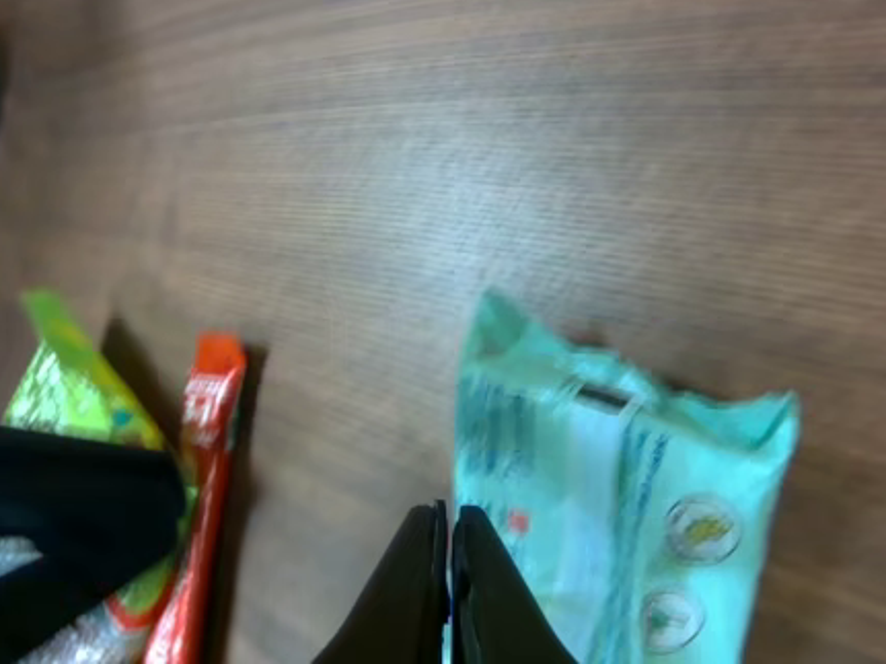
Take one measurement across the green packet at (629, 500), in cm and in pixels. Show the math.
Actual span ≈ 6.5 cm
Endpoints: (457, 455), (765, 537)
Apparent span = sqrt((765 - 457)^2 + (537 - 455)^2) = 319 px
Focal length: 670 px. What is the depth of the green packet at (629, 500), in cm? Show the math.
Depth = focal length * actual span / apparent span = 670 * 6.5 / 319 = 13.7 cm
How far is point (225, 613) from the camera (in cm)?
23.8
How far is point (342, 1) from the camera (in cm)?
25.3
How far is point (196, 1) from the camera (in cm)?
31.9
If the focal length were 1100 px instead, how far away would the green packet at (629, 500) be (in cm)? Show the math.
Depth = focal length * actual span / apparent span = 1100 * 6.5 / 319 = 22.4 cm
